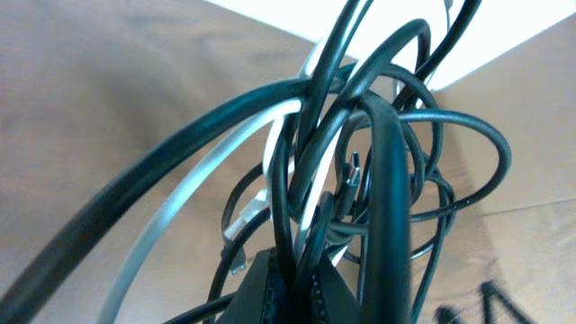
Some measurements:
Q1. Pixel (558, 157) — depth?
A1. around 71.0 centimetres

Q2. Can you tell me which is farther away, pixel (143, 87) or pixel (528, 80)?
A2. pixel (528, 80)

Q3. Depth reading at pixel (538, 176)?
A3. around 74.1 centimetres

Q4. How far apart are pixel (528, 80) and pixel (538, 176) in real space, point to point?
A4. around 25.1 centimetres

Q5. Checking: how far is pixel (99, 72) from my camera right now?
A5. around 34.9 centimetres

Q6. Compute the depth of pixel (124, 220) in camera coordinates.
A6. around 31.4 centimetres

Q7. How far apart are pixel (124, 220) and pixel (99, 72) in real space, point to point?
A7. around 18.3 centimetres

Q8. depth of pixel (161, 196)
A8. around 34.5 centimetres

